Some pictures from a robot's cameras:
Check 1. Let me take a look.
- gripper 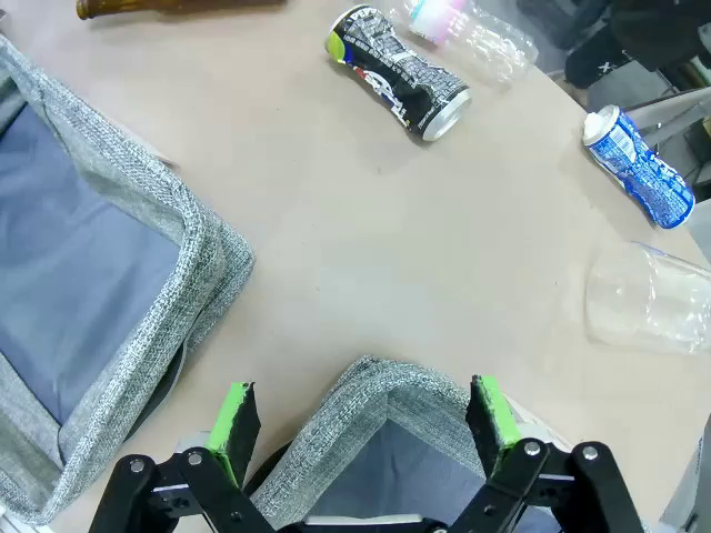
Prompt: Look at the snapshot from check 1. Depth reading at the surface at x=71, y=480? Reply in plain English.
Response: Relative to the camera, the surface at x=71, y=480 sits at a depth of 0.145 m.

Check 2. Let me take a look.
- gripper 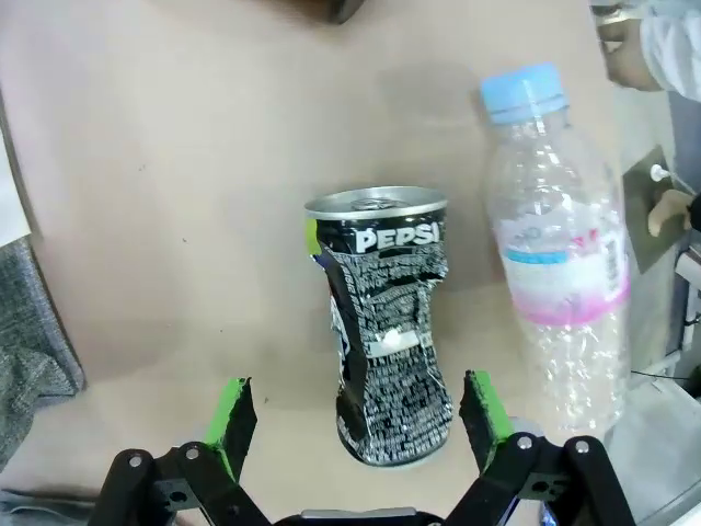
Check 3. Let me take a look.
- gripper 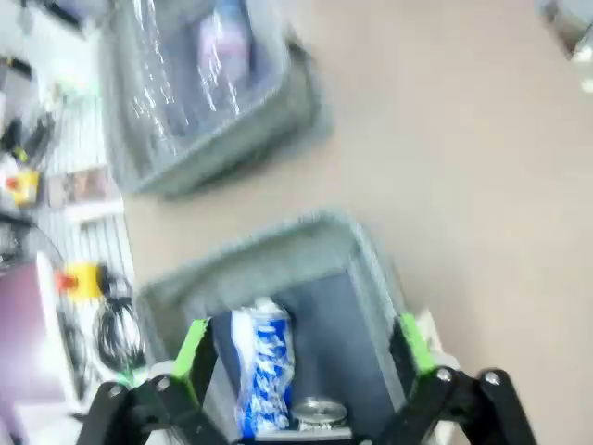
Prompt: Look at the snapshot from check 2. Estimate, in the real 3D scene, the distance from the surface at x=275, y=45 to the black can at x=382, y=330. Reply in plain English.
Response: The direct distance between the surface at x=275, y=45 and the black can at x=382, y=330 works out to 0.120 m.

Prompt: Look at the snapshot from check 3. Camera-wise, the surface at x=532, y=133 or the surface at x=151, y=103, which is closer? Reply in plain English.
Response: Looking at the surface at x=532, y=133 and the surface at x=151, y=103, what sits nearer the lens is the surface at x=532, y=133.

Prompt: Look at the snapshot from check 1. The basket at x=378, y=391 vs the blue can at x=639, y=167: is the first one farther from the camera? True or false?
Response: False

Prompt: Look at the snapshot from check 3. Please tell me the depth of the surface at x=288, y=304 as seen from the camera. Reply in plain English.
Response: Measured from the camera, the surface at x=288, y=304 is 0.321 m away.

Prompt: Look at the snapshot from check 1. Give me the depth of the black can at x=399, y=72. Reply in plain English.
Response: The camera is separated from the black can at x=399, y=72 by 0.257 m.

